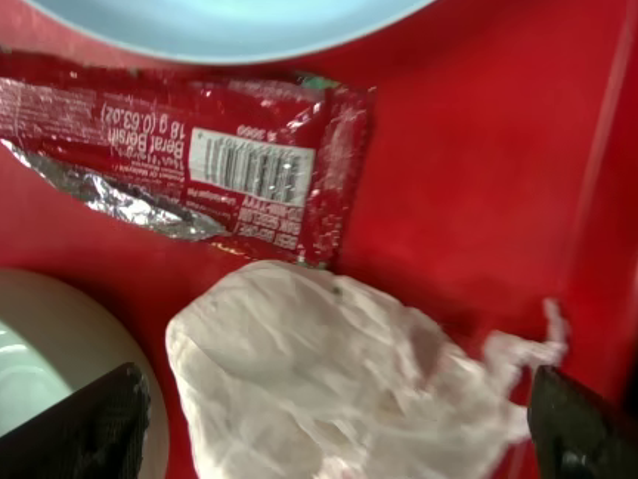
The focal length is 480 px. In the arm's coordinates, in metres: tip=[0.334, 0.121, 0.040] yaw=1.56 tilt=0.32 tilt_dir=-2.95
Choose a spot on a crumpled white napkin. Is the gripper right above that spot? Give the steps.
Crumpled white napkin: pixel (315, 361)
Spot straight below the gripper: (340, 363)
Gap right in the picture ~ -0.006 m
Gap up in the picture ~ 0.001 m
Picture right, in the arm's axes = (cos(yaw), sin(yaw)) = (cos(1.56), sin(1.56)) = (0.011, 1.000)
Picture up, in the arm's axes = (-sin(yaw), cos(yaw)) = (-1.000, 0.011)
Move = gap right * picture right + gap up * picture up = -0.006 * (0.011, 1.000) + 0.001 * (-1.000, 0.011) = (-0.001, -0.006) m
Target = tip + move = (0.334, 0.121) + (-0.001, -0.006) = (0.333, 0.115) m
Distance to move = sqrt((-0.001)**2 + (-0.006)**2) = 0.006 m
Lined up (within 0.02 m)? 0.006 < 0.02, so yes
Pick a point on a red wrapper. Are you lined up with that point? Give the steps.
Red wrapper: pixel (138, 141)
Spot straight below the gripper: (340, 363)
Gap right in the picture ~ -0.056 m
Gap up in the picture ~ 0.049 m
Picture right, in the arm's axes = (cos(yaw), sin(yaw)) = (cos(1.56), sin(1.56)) = (0.011, 1.000)
Picture up, in the arm's axes = (-sin(yaw), cos(yaw)) = (-1.000, 0.011)
Move = gap right * picture right + gap up * picture up = -0.056 * (0.011, 1.000) + 0.049 * (-1.000, 0.011) = (-0.050, -0.055) m
Target = tip + move = (0.334, 0.121) + (-0.050, -0.055) = (0.284, 0.066) m
Distance to move = sqrt((-0.050)**2 + (-0.055)**2) = 0.074 m
Lined up (within 0.02 m)? 0.074 >= 0.02, so no
